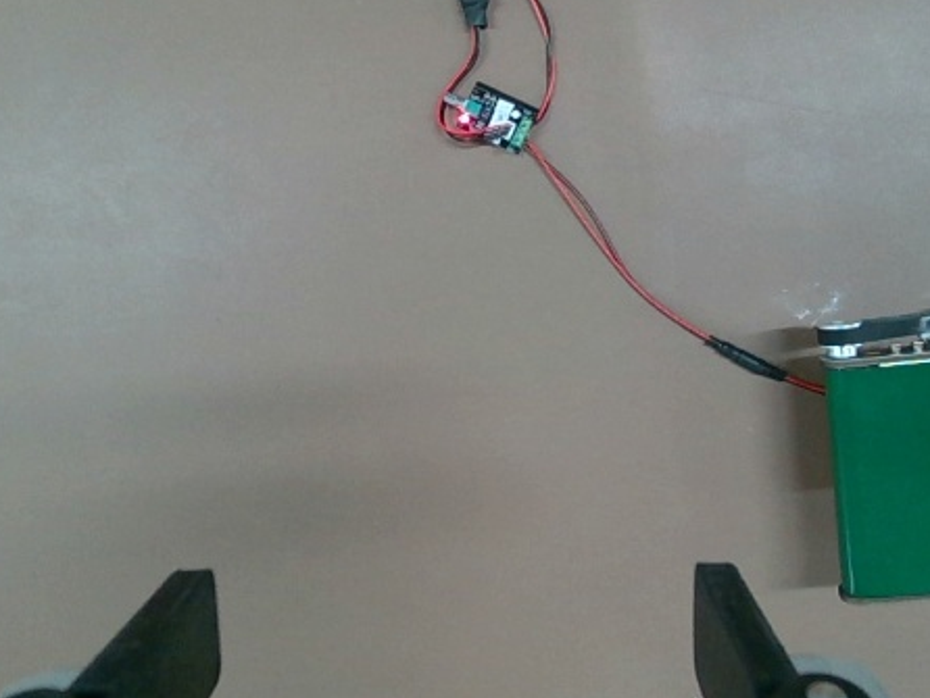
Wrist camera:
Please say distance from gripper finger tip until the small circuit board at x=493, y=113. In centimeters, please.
I'd put it at 43.9 cm.
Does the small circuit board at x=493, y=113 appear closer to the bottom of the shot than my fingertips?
No.
